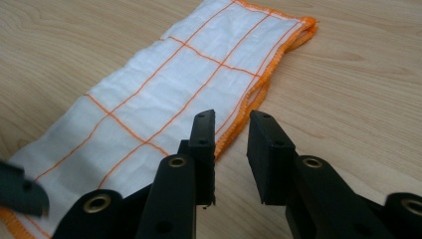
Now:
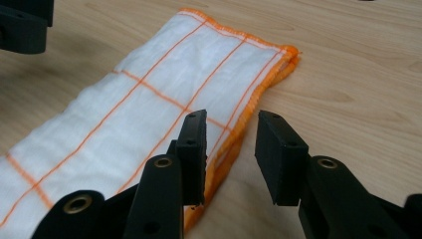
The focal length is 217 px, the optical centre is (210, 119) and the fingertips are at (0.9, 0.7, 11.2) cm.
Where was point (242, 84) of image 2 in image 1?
[268, 44]
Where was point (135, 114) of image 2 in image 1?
[182, 67]
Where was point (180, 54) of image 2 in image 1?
[216, 24]
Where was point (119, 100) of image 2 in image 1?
[169, 57]
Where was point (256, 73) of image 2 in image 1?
[279, 36]
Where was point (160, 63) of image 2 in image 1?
[200, 30]
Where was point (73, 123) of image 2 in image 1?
[133, 74]
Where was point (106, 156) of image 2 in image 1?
[161, 95]
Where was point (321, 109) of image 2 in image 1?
[336, 65]
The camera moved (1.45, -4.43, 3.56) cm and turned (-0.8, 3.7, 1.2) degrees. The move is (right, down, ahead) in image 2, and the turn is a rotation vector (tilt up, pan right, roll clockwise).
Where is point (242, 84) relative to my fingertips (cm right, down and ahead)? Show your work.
Same point in image 1: (268, 44)
Lens distortion: small
Corrected for the turn = (268, 44) rotated by (0.8, -3.7, -1.2) degrees = (252, 41)
Shift in y = 41 - 84 = -43 px
Pixels from centre = 41 - 119 = -78 px
Depth = (focal length * move down - pixels from centre * move ahead) / shift = (217 * (-4.43) - (-78) * 3.56) / (-43) = (-961.31 - (-277.68)) / (-43) = -683.63 / (-43) = 15.9 cm
Right of the camera = (x - centre x) * depth / focal length = (242 - 210) * 15.9 / 217 = 2.3 cm
Down from the camera = (y - centre y) * depth / focal length = (84 - 119) * 15.9 / 217 = -2.6 cm
From the fingertips = (right, down, depth) - fingertips = (2.3, -2.6, 15.9) - (0.9, 0.7, 11.2) = (1.4, -3.3, 4.7) cm
If I closed now, would that point be between the fingertips? no
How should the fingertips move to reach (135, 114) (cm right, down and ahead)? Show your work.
Same point in image 1: (182, 67)
Lens distortion: small
Corrected for the turn = (182, 67) rotated by (0.8, -3.7, -1.2) degrees = (166, 64)
Shift in y = 64 - 114 = -50 px
Pixels from centre = 64 - 119 = -55 px
Depth = (focal length * move down - pixels from centre * move ahead) / shift = (217 * (-4.43) - (-55) * 3.56) / (-50) = (-961.31 - (-195.8)) / (-50) = -765.51 / (-50) = 15.3 cm
Right of the camera = (x - centre x) * depth / focal length = (135 - 210) * 15.3 / 217 = -5.3 cm
Down from the camera = (y - centre y) * depth / focal length = (114 - 119) * 15.3 / 217 = -0.4 cm
From the fingertips = (right, down, depth) - fingertips = (-5.3, -0.4, 15.3) - (0.9, 0.7, 11.2) = (-6.2, -1.1, 4.1) cm
If I closed now, would that point be between the fingertips? no
